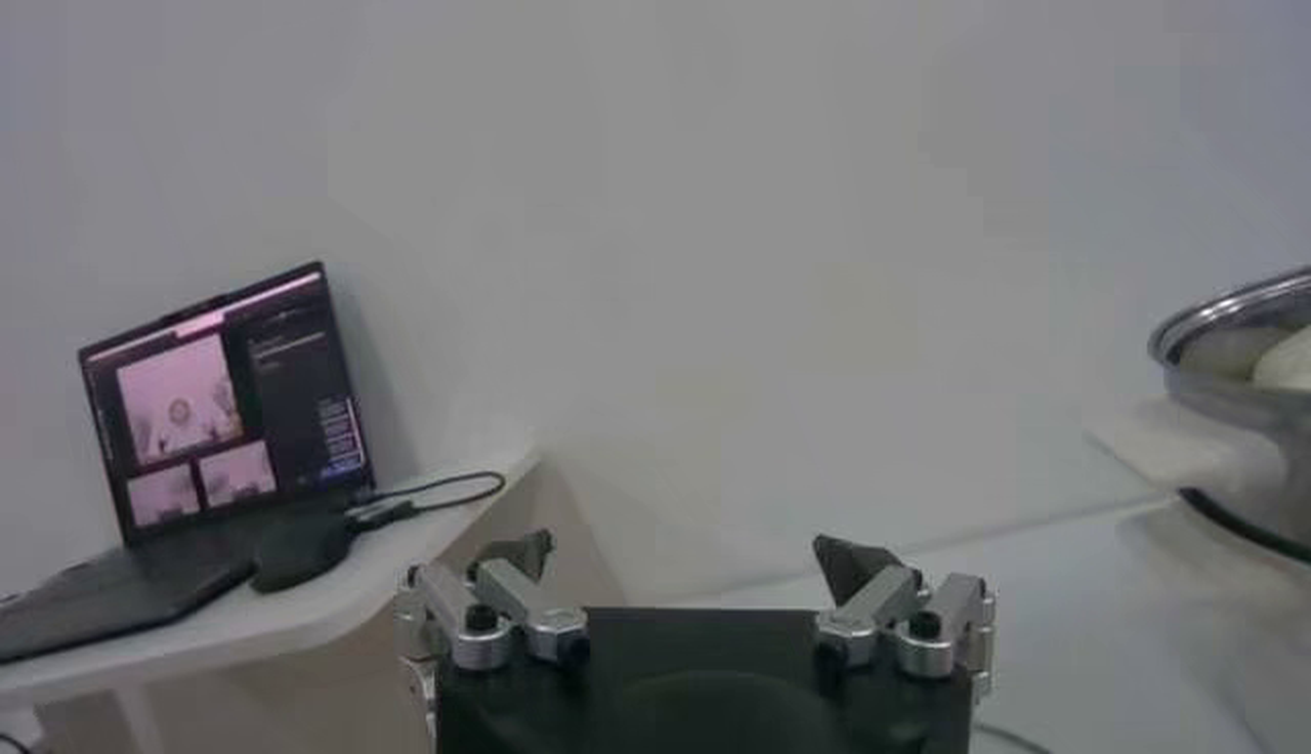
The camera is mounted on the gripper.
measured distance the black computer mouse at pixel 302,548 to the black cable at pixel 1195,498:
558mm
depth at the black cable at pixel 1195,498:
333mm
